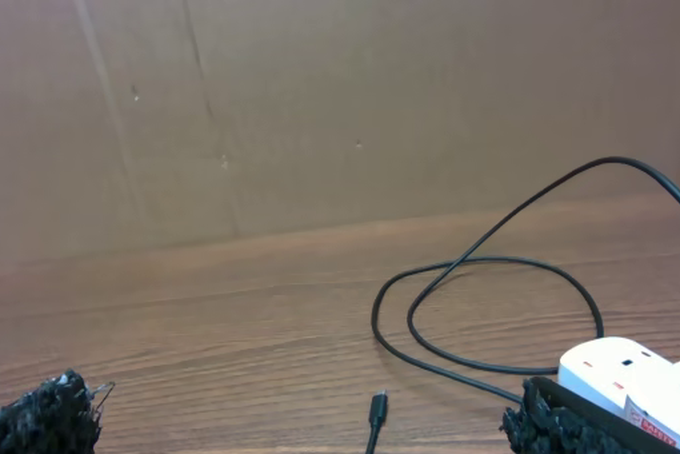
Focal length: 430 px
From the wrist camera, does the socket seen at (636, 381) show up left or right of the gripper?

Right

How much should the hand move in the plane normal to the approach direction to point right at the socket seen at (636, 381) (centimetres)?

18.9 centimetres to the right; 10.9 centimetres down

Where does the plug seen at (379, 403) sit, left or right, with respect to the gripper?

Right

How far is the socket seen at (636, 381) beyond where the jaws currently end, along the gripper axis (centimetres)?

About 12.3 centimetres

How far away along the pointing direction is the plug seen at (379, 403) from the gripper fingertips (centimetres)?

About 16.8 centimetres

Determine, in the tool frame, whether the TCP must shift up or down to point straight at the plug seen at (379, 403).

Down

